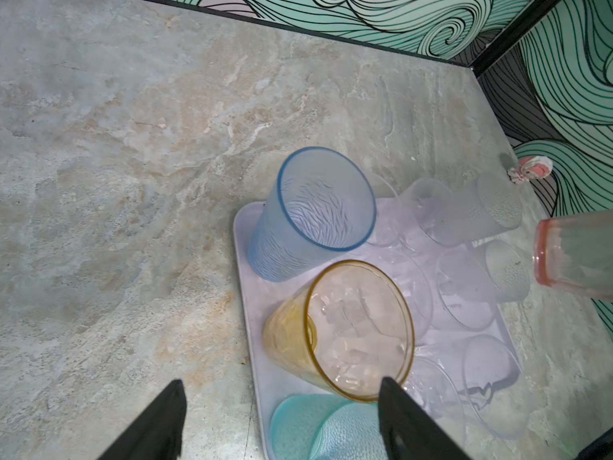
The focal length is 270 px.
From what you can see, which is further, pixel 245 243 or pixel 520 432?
pixel 520 432

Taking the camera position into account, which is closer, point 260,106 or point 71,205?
point 71,205

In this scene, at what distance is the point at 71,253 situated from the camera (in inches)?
9.50

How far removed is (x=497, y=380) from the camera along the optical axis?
39.5 cm

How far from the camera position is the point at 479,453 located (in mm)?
346

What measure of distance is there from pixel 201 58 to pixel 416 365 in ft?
1.61

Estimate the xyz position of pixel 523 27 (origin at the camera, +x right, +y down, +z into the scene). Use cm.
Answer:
(49.6, -43.7, 68.3)

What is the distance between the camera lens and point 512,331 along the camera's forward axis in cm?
44.5

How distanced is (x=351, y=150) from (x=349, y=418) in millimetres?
360

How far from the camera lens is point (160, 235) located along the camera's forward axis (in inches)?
11.07

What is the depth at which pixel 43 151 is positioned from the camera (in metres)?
0.26

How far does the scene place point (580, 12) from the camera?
0.61 metres

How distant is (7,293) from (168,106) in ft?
0.83

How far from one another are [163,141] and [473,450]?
0.52 m

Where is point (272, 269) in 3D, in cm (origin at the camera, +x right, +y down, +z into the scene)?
(-3.5, 3.7, 26.7)

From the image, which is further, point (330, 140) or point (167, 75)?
point (330, 140)

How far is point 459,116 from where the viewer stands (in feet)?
2.03
